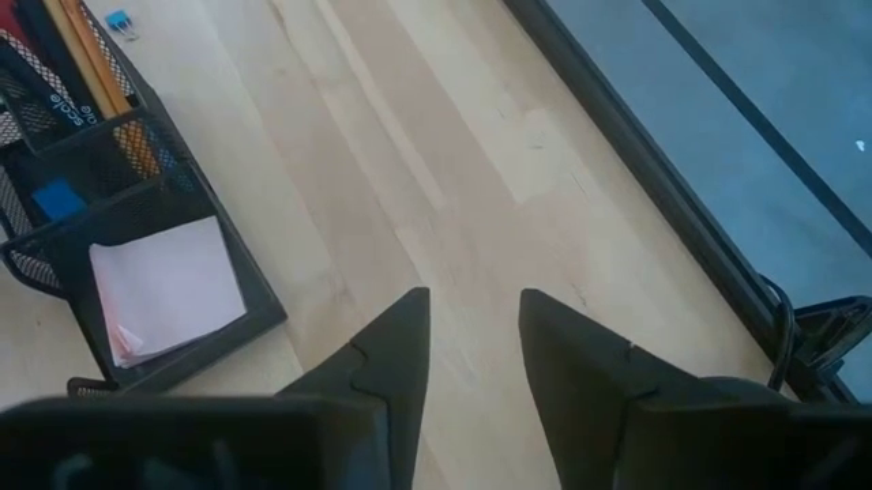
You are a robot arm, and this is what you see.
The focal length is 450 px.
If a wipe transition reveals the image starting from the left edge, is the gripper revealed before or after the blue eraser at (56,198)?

after

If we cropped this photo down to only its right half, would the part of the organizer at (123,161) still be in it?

no

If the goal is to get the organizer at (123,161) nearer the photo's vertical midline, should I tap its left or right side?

left

